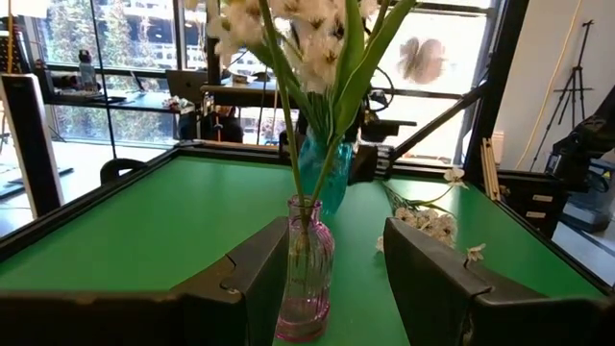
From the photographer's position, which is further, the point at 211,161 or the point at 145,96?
the point at 145,96

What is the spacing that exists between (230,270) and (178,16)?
345.4 cm

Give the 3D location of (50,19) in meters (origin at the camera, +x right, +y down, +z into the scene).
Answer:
(-2.282, -1.374, 2.705)

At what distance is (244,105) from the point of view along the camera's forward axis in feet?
3.600

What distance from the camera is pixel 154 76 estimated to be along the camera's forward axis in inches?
114.93

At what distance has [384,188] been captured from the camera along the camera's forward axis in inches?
26.43

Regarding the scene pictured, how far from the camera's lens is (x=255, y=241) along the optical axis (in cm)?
8.3

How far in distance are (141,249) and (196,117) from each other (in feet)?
5.772

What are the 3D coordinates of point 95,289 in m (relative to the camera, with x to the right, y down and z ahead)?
(-0.227, 0.120, 0.325)

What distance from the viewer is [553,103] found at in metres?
3.144

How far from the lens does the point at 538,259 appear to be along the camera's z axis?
458 mm

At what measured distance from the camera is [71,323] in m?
0.036

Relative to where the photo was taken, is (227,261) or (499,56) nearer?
(227,261)

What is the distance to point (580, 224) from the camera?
255.8 cm

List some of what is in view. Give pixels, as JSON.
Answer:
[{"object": "pink vase", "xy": [307, 279]}]

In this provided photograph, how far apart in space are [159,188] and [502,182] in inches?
29.80

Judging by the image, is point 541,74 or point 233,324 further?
point 541,74

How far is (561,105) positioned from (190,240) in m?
3.949
